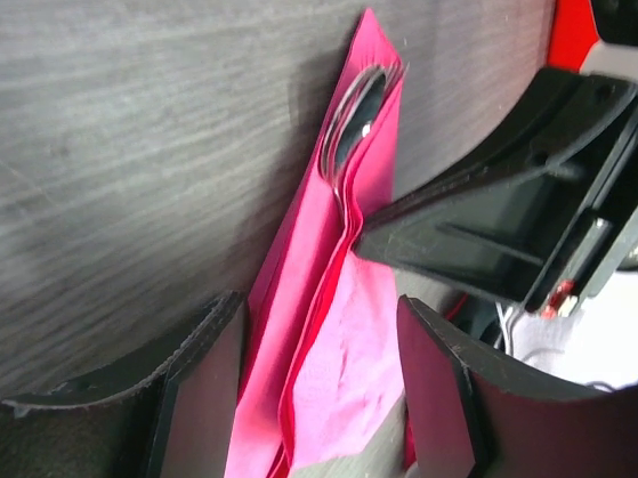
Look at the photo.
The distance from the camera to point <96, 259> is 0.11 m.
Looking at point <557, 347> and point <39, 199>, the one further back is point <557, 347>.
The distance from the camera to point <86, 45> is 0.10 m.
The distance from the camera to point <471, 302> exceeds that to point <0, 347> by 0.25 m.
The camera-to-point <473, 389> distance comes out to 0.07 m.
